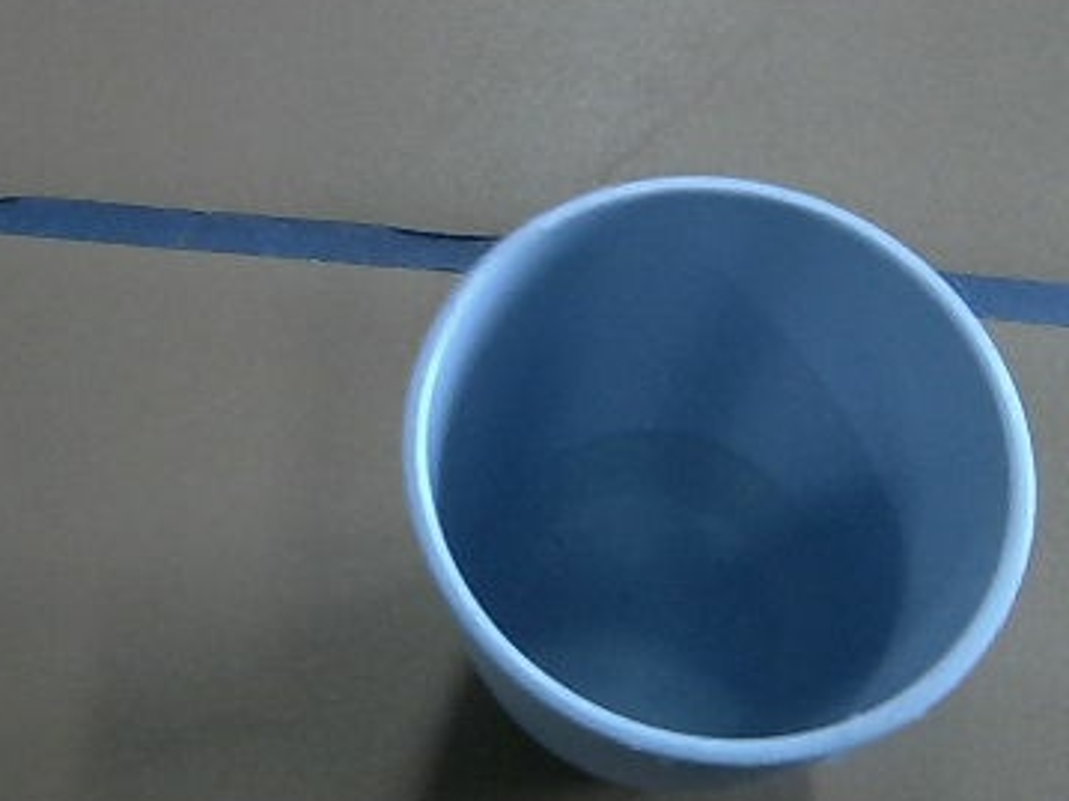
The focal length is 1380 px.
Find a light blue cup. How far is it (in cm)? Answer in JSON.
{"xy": [719, 445], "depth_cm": 25.4}
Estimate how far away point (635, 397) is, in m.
0.24
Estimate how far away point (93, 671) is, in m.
0.27
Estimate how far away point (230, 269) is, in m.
0.30
